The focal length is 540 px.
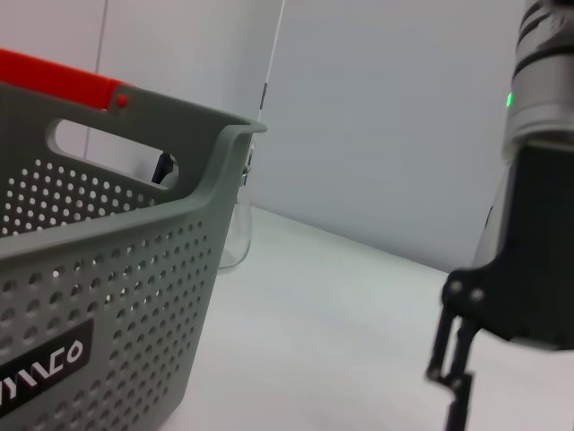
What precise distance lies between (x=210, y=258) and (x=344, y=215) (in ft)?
1.872

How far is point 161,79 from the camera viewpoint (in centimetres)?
64.3

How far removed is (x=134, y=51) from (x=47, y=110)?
210 millimetres

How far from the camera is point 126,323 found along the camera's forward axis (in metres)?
0.242

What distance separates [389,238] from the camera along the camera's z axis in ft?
2.782

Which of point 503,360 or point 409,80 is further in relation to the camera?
point 409,80

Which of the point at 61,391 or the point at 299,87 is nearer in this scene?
the point at 61,391

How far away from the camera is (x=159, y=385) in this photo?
297mm

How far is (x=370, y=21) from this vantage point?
0.802 meters

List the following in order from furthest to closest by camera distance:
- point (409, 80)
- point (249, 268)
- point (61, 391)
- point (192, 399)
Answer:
point (409, 80) > point (249, 268) > point (192, 399) > point (61, 391)

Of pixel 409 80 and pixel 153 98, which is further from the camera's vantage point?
pixel 409 80

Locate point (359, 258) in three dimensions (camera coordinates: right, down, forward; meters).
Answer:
(0.109, 0.055, 0.759)

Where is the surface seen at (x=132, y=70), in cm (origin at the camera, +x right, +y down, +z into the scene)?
(-16.0, -16.0, 59.1)

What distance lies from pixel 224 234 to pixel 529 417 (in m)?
0.307

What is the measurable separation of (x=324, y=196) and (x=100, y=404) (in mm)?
656

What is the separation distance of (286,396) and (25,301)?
0.250 metres

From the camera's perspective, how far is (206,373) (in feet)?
1.306

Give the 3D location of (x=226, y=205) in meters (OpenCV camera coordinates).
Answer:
(-0.031, -0.008, 0.307)

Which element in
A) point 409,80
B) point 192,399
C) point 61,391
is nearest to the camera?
point 61,391

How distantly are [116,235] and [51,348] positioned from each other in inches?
1.84

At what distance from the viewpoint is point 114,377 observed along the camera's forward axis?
0.808 feet

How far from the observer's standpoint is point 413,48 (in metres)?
0.791

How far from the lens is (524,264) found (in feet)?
0.793
